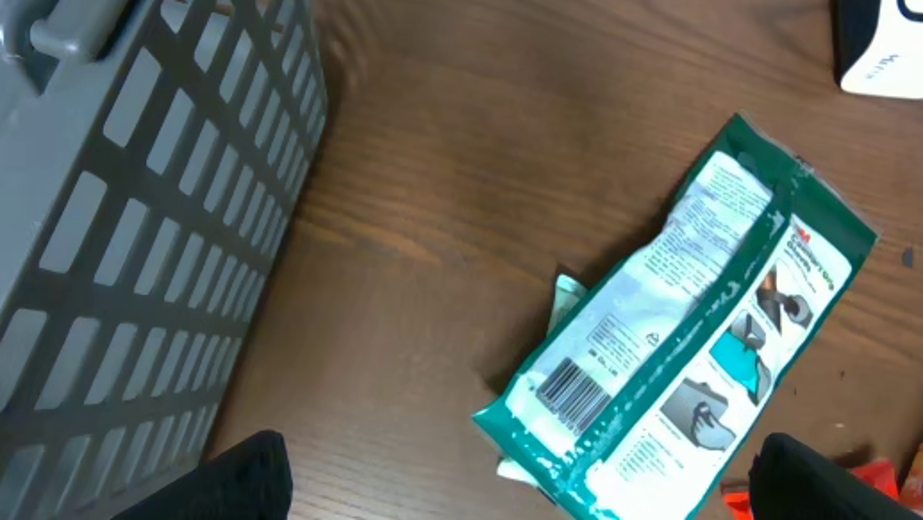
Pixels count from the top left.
Seen from the camera, the barcode at pixel (x=570, y=392) lies at a depth of 34 cm.
The barcode at pixel (x=570, y=392) measures 4 cm across.
